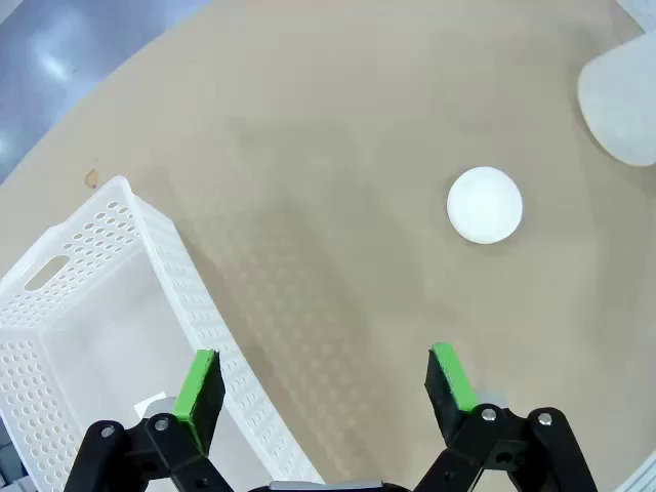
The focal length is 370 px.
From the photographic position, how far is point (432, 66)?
0.874 ft

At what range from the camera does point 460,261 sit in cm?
24.6

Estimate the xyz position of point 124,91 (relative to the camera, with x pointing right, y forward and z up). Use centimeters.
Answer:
(-19.1, 29.2, 15.3)

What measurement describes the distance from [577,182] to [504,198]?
7.5 centimetres

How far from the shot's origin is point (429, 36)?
270 mm

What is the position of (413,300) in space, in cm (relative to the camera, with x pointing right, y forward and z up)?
(5.9, 24.6, -3.2)

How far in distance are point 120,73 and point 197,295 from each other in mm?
243

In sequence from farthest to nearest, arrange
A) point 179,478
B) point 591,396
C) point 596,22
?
point 596,22 > point 591,396 > point 179,478

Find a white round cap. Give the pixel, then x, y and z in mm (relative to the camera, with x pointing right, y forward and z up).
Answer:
[484,205], at (110, 242, 33)

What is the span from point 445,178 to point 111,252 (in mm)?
254

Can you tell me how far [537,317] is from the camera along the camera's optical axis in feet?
0.772

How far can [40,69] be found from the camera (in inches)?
45.56

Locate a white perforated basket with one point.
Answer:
[93, 278]

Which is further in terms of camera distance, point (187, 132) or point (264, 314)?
point (187, 132)

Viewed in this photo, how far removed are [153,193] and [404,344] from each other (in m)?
0.224

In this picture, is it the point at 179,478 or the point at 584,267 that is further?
the point at 584,267

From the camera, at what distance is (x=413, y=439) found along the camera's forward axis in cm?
23.4

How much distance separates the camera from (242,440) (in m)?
0.244

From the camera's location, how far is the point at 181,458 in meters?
0.080
